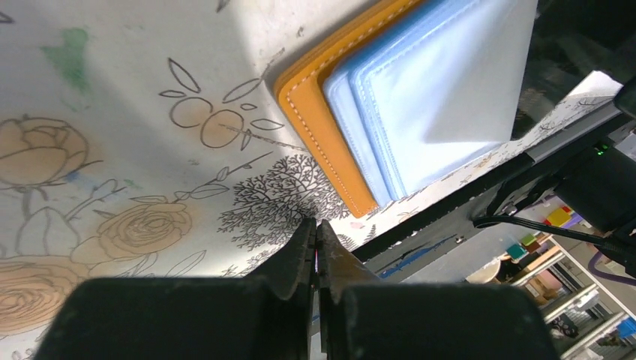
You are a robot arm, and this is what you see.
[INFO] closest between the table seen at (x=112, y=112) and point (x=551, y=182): the table seen at (x=112, y=112)
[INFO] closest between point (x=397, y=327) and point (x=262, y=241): point (x=397, y=327)
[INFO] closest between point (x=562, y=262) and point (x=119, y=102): point (x=119, y=102)
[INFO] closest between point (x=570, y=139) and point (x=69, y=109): point (x=69, y=109)
